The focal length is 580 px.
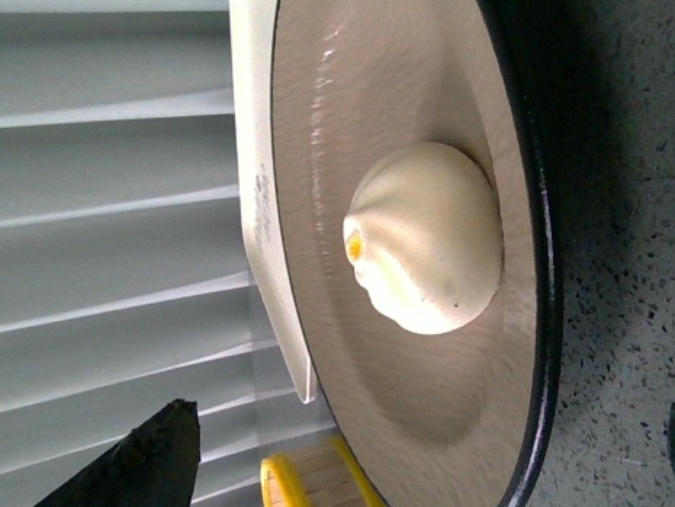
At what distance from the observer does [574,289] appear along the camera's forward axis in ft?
0.558

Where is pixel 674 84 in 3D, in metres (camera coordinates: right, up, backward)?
(0.076, 0.038, -0.127)

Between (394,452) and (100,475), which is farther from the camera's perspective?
(394,452)

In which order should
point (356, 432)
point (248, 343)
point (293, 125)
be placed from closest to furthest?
1. point (356, 432)
2. point (293, 125)
3. point (248, 343)

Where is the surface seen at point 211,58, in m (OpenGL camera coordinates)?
(-0.130, 0.201, -0.620)

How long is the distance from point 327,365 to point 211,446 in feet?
2.847

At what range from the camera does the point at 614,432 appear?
0.531ft

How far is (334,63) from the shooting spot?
9.49 inches

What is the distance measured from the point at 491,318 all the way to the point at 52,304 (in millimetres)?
689

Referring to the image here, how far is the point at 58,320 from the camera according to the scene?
2.418 ft

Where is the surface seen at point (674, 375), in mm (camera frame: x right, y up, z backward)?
(85, -31, -138)

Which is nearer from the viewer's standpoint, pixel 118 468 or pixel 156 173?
pixel 118 468

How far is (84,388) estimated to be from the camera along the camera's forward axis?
2.706 feet

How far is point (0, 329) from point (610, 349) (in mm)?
739

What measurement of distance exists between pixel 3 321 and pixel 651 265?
75.3cm

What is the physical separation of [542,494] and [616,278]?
0.098 m

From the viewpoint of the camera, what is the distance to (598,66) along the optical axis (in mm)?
147

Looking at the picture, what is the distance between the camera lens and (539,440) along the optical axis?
121 millimetres

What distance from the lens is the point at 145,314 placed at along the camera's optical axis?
32.86 inches

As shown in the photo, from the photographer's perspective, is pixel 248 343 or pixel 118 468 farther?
pixel 248 343

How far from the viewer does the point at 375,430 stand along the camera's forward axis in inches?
9.52

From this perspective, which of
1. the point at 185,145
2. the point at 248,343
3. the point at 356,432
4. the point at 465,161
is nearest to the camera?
the point at 465,161

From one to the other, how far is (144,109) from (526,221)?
0.571m
